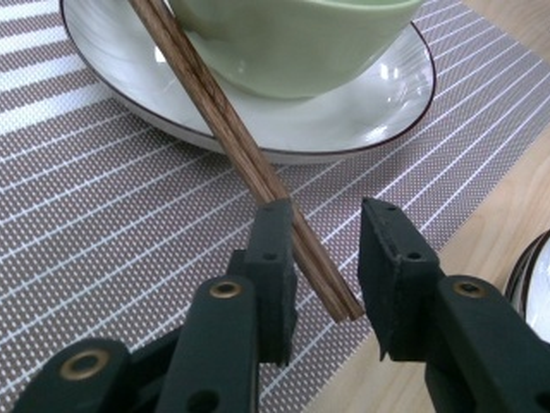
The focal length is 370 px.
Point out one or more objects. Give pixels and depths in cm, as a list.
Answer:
- green bowl (296, 33): 13.0 cm
- white saucer (356, 121): 18.9 cm
- striped placemat (55, 214): 13.8 cm

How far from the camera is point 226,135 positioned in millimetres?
115

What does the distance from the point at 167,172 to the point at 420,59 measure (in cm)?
14.6

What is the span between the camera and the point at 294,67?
148 mm

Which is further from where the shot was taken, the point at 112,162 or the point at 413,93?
the point at 413,93

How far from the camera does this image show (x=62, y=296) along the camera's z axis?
12.4 centimetres

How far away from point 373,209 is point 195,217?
80 millimetres

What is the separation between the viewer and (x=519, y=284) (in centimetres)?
11.9

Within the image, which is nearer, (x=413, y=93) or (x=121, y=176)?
(x=121, y=176)

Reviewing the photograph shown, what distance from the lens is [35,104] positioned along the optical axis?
16.3 centimetres

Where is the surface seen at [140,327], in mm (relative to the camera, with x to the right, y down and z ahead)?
(-44, 40, 124)

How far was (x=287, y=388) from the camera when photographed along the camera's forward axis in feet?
0.41

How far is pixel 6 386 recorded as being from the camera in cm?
10.8

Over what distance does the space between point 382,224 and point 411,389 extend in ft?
0.26

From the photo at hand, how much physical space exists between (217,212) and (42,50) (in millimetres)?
119

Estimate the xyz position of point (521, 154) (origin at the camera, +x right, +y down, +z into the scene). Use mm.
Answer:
(155, -33, 226)

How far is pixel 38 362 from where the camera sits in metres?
0.11

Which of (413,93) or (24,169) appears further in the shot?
(413,93)
